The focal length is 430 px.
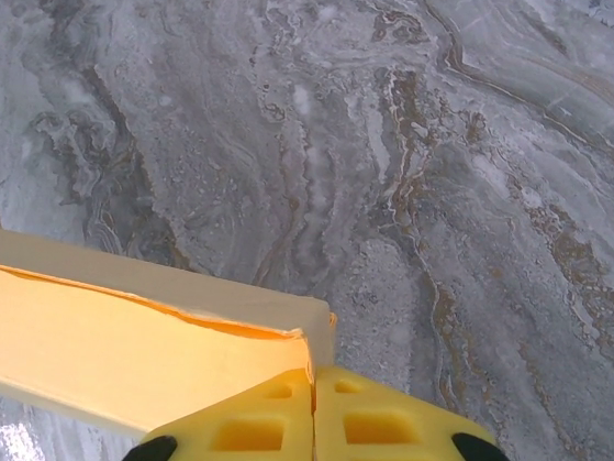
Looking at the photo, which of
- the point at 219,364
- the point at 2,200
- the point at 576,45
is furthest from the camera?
the point at 576,45

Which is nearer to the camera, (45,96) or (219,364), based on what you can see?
(219,364)

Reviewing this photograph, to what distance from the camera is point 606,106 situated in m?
0.33

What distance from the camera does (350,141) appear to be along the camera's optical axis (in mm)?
326

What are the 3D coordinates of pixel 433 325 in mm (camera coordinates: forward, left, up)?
(258, -76, -57)

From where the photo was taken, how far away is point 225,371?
0.10 metres

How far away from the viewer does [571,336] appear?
0.25 metres

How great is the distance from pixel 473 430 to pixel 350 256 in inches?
8.56

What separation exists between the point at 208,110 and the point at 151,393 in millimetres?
284

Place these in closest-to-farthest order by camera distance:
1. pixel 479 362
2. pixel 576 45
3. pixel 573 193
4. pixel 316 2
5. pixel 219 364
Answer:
pixel 219 364
pixel 479 362
pixel 573 193
pixel 576 45
pixel 316 2

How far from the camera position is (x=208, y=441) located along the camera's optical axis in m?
0.07

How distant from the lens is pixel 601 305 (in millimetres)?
258

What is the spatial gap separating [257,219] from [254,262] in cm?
3.2

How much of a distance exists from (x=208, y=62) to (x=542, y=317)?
32.7cm

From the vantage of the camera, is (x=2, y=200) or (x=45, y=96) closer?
(x=2, y=200)

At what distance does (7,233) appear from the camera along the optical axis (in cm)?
12.8

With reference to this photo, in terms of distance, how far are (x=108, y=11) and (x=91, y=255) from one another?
395 millimetres

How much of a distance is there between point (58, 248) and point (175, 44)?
0.32m

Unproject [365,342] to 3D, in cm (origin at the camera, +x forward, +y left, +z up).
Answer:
(25.6, -3.5, -6.7)

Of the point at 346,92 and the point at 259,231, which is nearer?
the point at 259,231

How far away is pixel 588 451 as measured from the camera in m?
0.22

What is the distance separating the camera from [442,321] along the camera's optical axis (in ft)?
0.85

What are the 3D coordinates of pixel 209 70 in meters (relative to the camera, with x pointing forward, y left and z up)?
(0.370, 0.085, 0.138)
